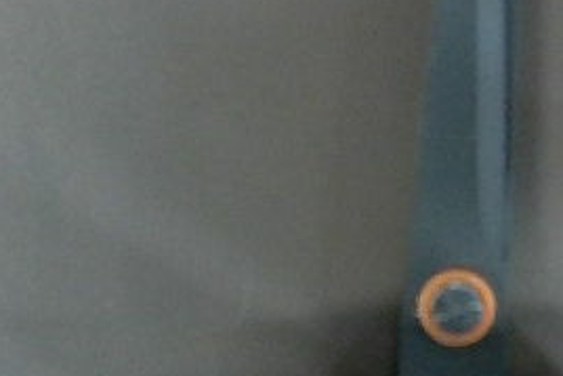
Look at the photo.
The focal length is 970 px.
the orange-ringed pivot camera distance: 0.130 meters
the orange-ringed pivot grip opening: 0.011 meters
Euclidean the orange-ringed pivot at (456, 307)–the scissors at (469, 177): 0.017 meters
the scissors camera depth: 0.130 meters
